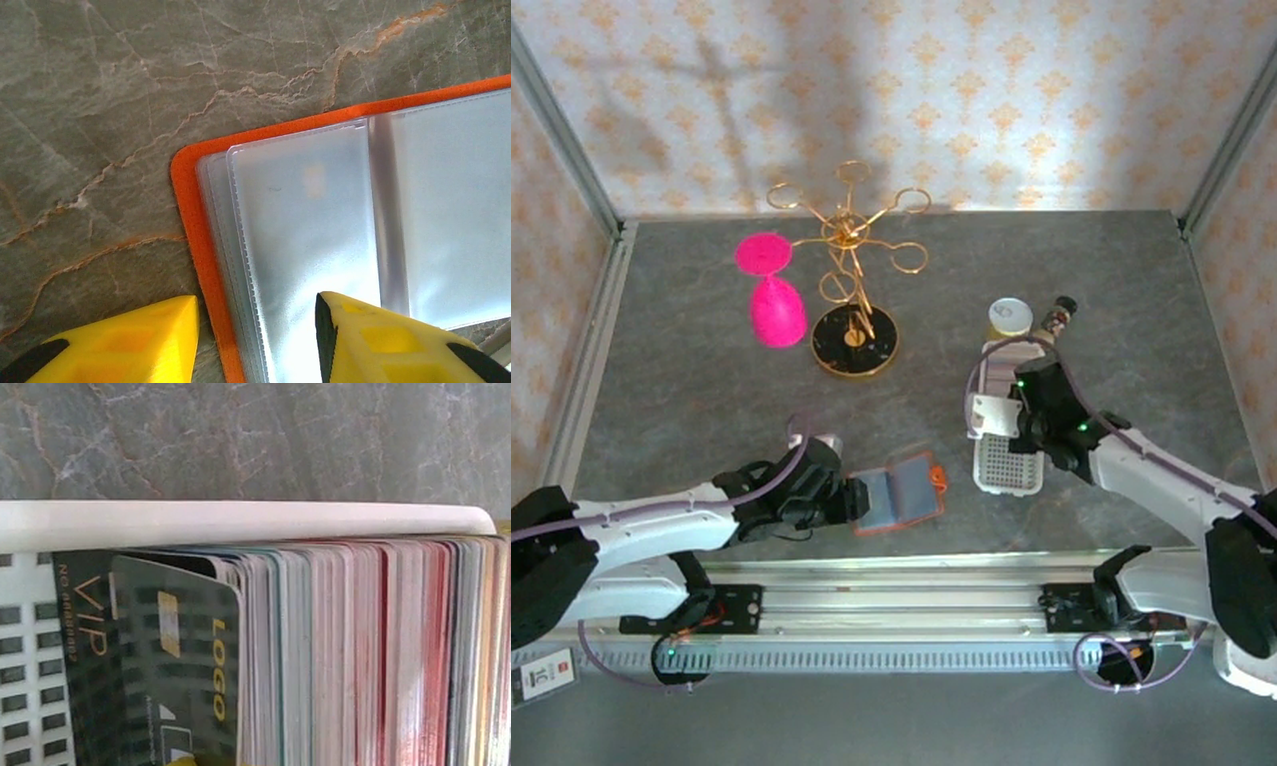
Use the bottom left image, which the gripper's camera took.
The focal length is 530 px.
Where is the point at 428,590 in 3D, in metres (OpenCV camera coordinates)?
(0.045, 0.004, 0.140)

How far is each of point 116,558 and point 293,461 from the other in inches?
3.62

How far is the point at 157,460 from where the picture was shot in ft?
0.483

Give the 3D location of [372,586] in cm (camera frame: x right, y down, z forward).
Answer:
(2.7, 0.3, 12.4)

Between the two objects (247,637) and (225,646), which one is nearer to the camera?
(225,646)

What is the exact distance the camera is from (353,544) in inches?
5.01

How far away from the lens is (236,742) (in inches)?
3.13

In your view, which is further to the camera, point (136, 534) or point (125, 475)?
point (125, 475)

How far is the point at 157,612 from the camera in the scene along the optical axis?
96mm

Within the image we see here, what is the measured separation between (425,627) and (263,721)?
5.9 centimetres

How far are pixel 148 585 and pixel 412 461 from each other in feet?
0.523

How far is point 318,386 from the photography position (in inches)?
7.22

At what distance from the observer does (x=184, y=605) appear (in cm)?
8.8

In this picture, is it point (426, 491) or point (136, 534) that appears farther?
point (426, 491)

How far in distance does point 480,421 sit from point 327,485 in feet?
0.352

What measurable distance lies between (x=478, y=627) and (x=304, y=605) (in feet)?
0.245

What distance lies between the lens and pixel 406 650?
13.7 cm

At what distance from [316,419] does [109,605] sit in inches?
4.32

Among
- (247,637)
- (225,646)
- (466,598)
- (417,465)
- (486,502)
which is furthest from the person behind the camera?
(486,502)

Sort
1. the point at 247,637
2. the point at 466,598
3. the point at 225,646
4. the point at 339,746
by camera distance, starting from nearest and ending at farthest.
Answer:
the point at 225,646 < the point at 247,637 < the point at 339,746 < the point at 466,598

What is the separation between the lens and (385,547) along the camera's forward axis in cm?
12.8

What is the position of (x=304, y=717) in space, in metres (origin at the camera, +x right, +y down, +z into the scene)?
(0.011, 0.031, 0.114)

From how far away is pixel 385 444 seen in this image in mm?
210
